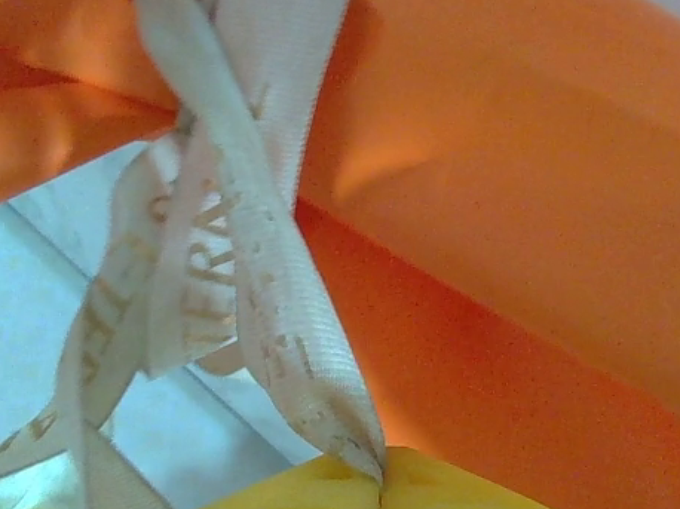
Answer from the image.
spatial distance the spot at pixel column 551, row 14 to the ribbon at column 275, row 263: 55 millimeters
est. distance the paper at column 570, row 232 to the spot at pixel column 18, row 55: 119 millimeters
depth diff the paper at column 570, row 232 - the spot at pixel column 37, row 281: -703 millimeters
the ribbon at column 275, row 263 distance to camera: 90 millimeters
